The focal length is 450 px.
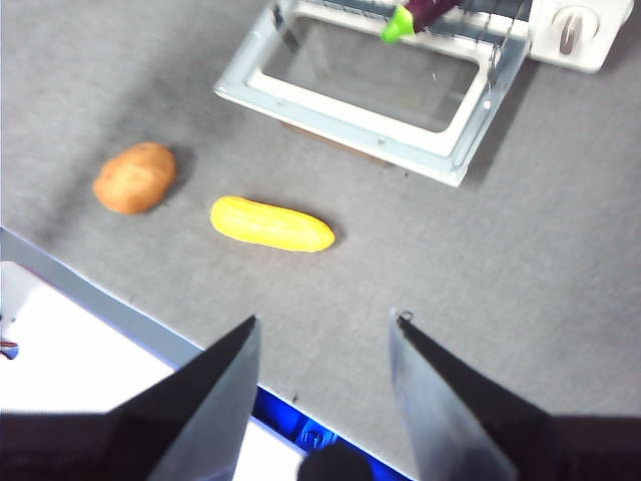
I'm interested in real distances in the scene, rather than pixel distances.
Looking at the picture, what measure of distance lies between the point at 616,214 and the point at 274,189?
33.4cm

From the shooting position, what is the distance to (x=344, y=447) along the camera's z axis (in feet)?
0.328

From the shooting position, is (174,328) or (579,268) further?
(174,328)

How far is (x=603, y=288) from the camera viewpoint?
0.392m

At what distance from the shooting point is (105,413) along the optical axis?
2.29 inches

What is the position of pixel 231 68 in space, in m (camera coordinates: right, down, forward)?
(-0.109, -0.192, 0.510)

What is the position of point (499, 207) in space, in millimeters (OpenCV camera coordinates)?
(164, -30, 435)

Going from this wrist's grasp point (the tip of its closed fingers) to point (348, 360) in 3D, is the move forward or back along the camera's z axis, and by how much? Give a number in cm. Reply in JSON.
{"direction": "forward", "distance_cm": 29.6}

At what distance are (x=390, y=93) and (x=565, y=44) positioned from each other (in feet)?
0.579

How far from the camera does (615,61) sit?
1.468 ft

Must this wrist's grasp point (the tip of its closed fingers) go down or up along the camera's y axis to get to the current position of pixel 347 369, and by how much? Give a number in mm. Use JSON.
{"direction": "down", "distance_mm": 97}

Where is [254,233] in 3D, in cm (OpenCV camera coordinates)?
(-7.4, -0.5, 45.4)

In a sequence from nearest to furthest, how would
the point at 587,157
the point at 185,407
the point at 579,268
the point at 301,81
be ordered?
the point at 185,407, the point at 579,268, the point at 587,157, the point at 301,81

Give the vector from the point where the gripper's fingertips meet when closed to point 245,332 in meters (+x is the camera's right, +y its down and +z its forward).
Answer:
(-0.021, -0.002, -0.020)

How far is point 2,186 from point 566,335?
0.693 metres

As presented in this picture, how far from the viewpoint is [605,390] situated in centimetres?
37.0

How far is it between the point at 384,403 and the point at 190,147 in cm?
36.6

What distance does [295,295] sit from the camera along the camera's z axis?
18.14 inches

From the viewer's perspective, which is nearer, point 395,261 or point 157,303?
point 395,261

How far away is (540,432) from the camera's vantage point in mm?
60

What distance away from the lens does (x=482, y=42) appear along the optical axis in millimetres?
443

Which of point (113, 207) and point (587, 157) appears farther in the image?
point (113, 207)

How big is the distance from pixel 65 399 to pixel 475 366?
0.430 m

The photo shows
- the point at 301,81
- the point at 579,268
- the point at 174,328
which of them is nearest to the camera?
the point at 579,268

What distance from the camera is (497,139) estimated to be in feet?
1.498

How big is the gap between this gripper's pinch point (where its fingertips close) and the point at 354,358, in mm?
309

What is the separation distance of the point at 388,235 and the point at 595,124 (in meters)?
0.224
